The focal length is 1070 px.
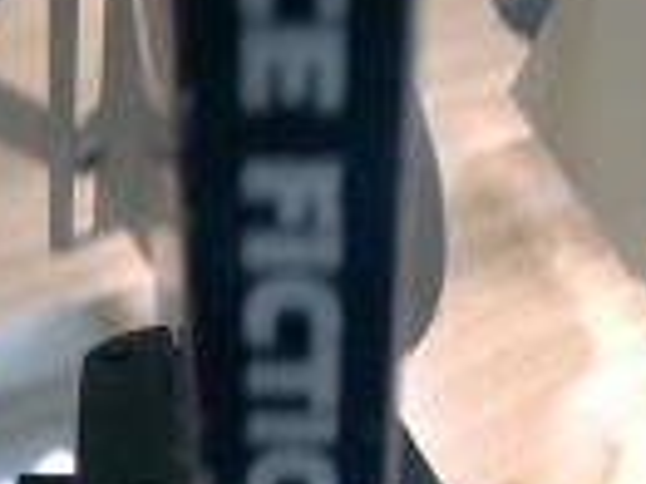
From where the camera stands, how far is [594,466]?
31.0 centimetres

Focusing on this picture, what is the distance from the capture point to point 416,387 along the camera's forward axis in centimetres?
31.2

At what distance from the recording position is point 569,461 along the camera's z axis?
30.9cm

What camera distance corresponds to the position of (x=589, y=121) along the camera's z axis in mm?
325

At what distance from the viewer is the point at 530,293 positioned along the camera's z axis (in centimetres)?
34.0

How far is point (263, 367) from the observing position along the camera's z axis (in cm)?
5.0

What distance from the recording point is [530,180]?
1.201 ft

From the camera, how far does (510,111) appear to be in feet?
1.252
